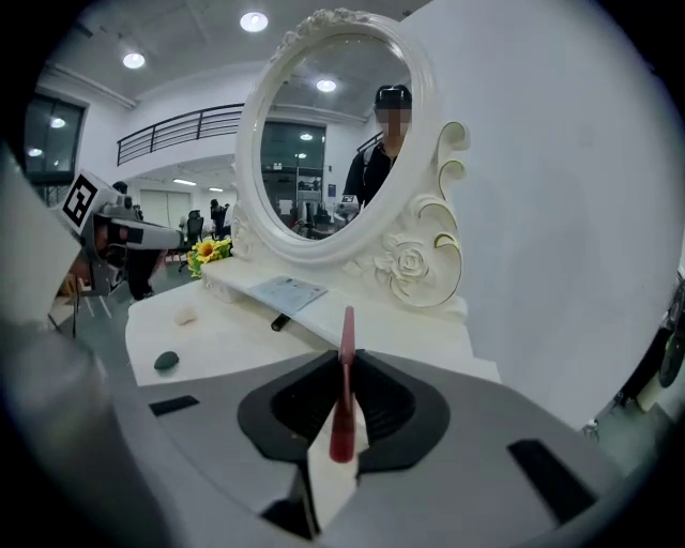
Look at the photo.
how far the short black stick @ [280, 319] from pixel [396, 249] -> 29.3 cm
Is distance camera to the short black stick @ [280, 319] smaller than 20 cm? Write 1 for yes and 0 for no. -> 0
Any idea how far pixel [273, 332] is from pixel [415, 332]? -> 29.5 cm
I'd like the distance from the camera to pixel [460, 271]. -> 21.9 cm
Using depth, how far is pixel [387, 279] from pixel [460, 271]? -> 12.2 cm
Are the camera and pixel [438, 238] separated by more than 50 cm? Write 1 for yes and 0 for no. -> 0
